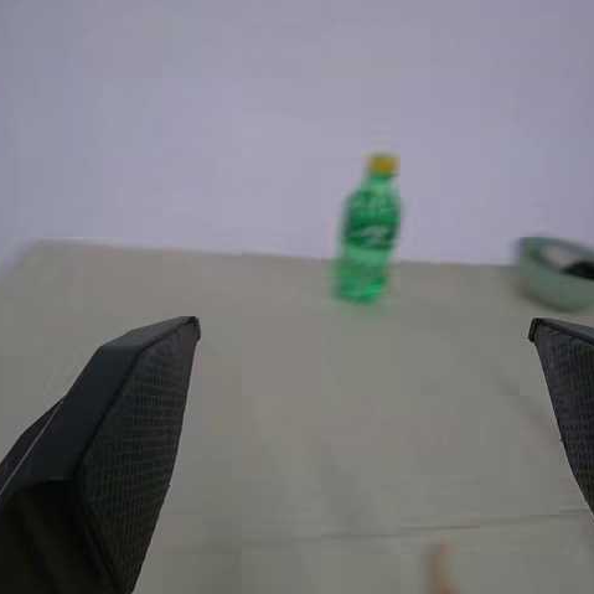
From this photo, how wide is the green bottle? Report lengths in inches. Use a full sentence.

The physical width of the green bottle comes out to 2.3 inches.

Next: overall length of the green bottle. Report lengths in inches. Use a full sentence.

The estimate for the length of the green bottle is 6.2 inches.

